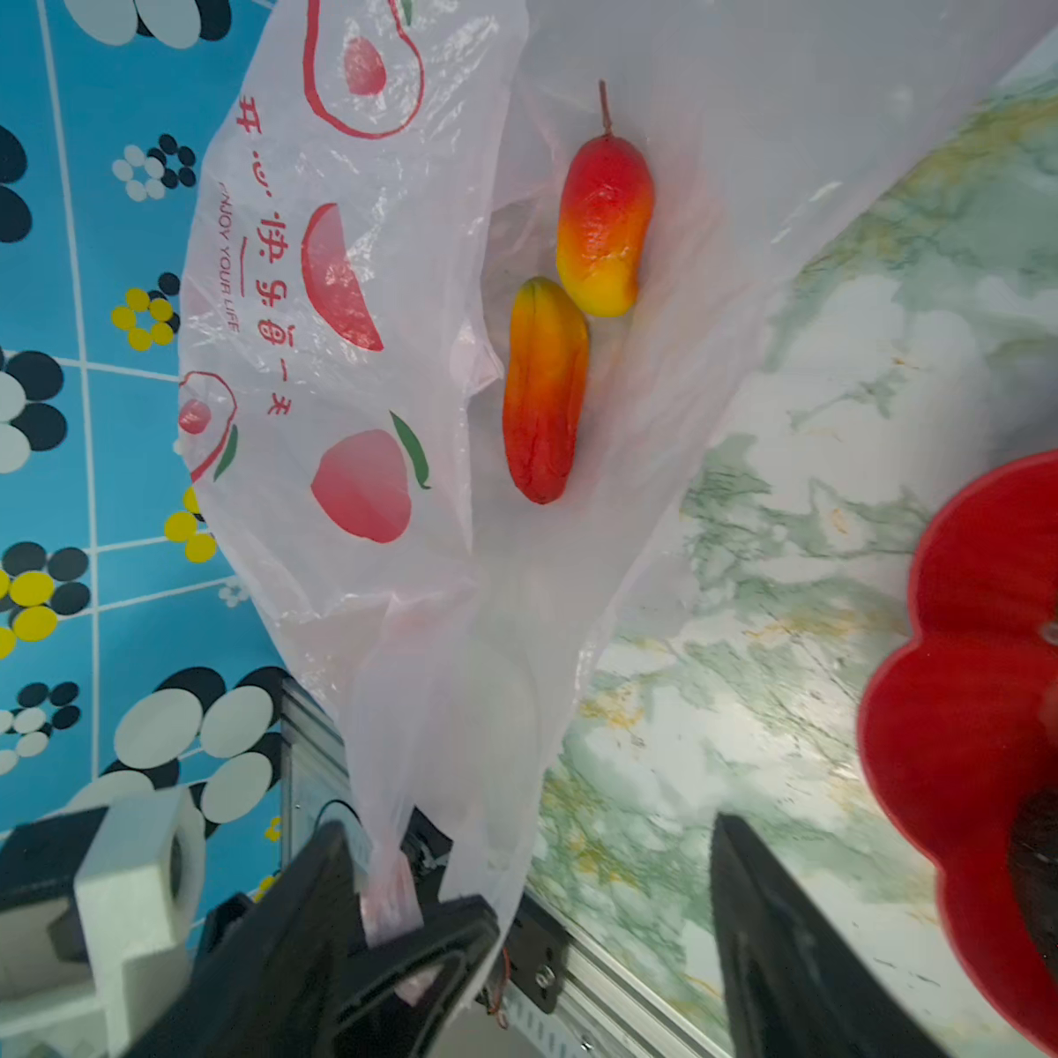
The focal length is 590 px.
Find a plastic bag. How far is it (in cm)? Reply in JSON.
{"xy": [402, 134], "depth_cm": 20.8}
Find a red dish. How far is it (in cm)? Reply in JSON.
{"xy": [972, 736], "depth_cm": 24.8}
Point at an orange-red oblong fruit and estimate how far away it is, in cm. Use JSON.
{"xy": [548, 324], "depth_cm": 32.2}
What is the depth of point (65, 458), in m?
0.476
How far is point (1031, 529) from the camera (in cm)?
22.2
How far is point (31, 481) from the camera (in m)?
0.462
